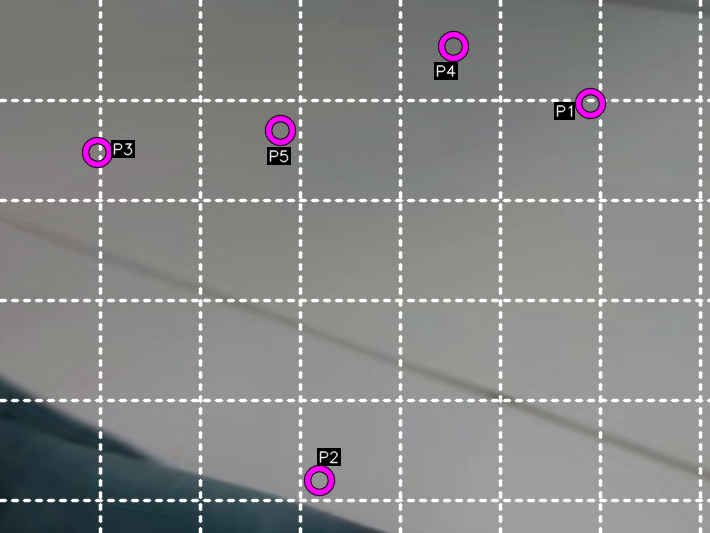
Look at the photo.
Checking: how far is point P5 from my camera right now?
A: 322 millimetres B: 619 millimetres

B

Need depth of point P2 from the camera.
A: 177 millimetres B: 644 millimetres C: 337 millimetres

C

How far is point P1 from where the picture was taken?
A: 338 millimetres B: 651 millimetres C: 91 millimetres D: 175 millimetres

B

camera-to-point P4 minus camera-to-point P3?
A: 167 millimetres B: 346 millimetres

A

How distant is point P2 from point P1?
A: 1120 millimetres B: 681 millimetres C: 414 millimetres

C

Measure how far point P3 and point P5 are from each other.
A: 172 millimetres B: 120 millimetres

B

